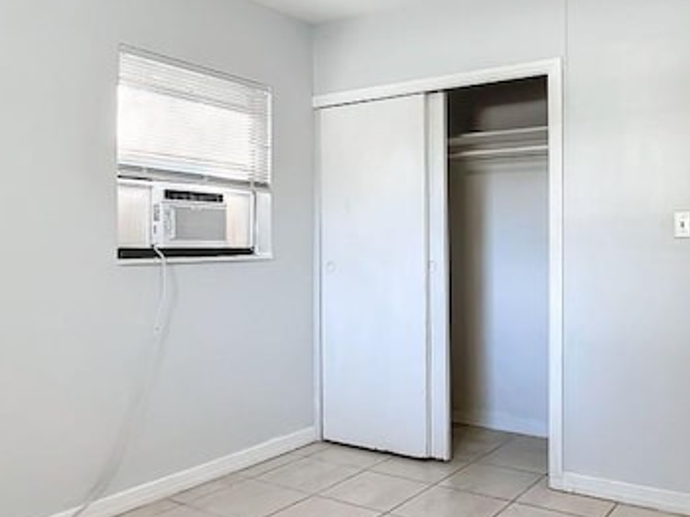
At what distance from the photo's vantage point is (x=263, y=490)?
10.7 ft

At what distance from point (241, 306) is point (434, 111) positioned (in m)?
1.51

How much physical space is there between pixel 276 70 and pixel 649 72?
2021 millimetres

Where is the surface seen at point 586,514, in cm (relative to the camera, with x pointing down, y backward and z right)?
(114, -281, 108)

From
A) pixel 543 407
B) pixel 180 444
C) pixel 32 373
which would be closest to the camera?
pixel 32 373

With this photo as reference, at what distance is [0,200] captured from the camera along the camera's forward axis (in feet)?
8.59

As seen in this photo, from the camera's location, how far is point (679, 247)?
277 cm

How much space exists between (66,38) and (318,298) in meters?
1.95

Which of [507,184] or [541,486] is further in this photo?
[507,184]

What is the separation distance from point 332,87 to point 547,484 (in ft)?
8.33

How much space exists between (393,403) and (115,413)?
1505 millimetres

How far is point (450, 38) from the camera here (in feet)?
11.3

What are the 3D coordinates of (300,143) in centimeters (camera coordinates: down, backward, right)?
(-69, -395, -25)

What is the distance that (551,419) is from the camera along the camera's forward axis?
313 centimetres

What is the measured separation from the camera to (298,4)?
3675 mm

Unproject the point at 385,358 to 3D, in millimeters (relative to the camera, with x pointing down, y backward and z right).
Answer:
(582, -3783, 245)

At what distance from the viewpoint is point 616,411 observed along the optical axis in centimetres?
294

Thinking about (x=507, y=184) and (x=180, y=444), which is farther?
(x=507, y=184)

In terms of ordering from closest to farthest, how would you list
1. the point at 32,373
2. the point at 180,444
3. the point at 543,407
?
the point at 32,373, the point at 180,444, the point at 543,407

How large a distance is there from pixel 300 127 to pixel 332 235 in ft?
2.22

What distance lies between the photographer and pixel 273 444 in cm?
376

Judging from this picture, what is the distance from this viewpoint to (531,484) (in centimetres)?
321
